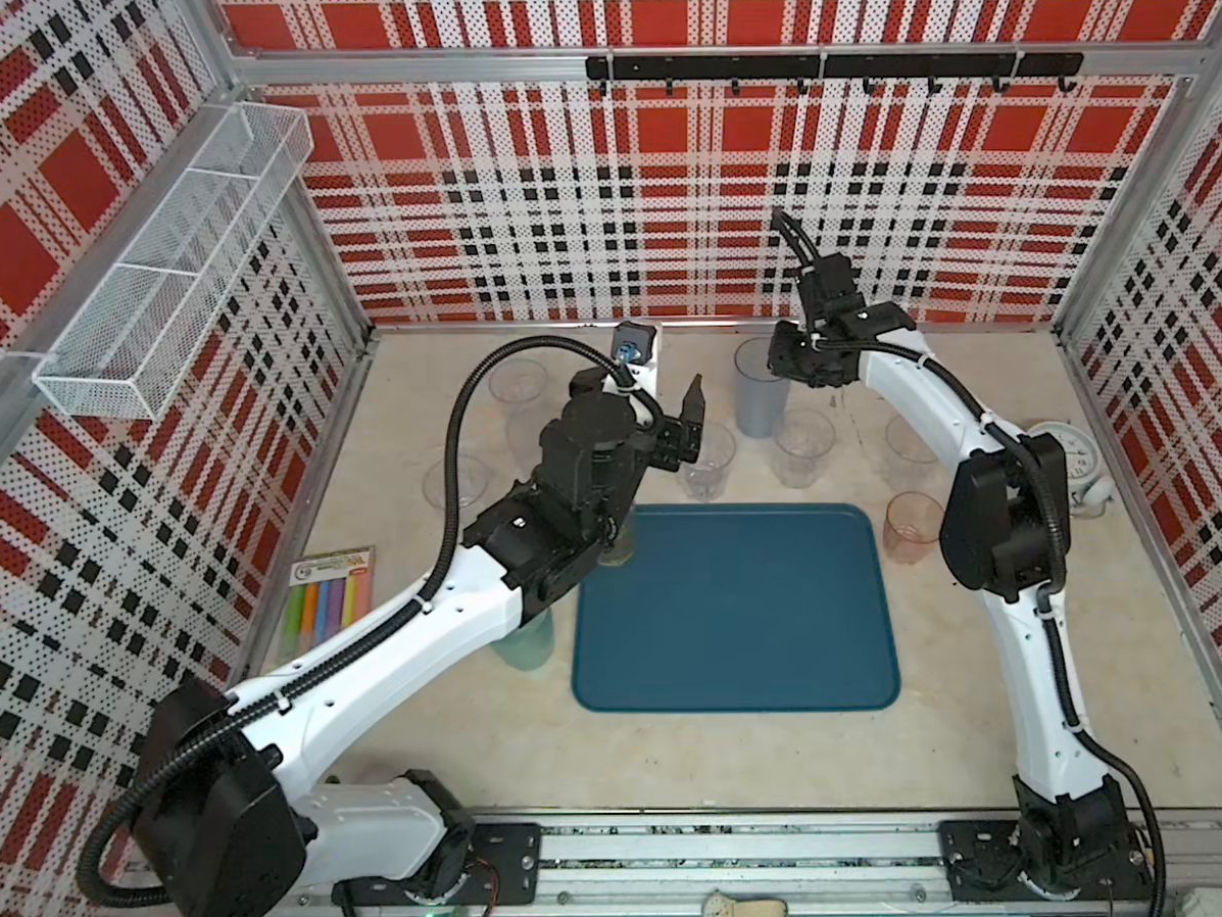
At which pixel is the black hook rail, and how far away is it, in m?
(996, 66), 0.903 m
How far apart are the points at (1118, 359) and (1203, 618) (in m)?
0.388
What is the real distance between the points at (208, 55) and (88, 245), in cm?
30.8
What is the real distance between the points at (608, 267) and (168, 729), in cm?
90.0
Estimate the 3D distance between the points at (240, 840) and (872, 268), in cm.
108.3
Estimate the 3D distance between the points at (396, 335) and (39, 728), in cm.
71.9
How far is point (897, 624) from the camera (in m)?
0.909
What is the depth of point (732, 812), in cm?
78.9
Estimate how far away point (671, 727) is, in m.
0.840
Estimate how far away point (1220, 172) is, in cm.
92.7
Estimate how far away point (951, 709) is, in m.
0.852
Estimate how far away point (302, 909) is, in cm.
72.8
